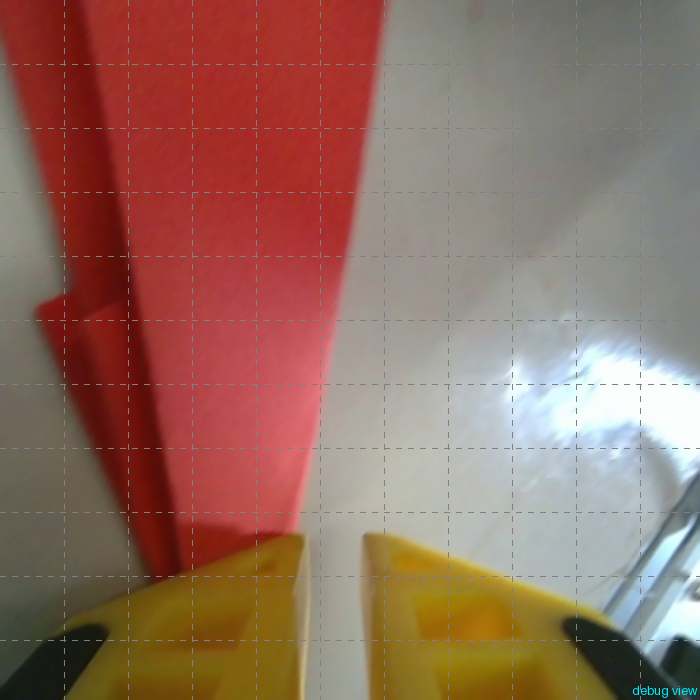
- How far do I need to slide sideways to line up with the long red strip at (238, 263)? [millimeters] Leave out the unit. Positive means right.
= -13
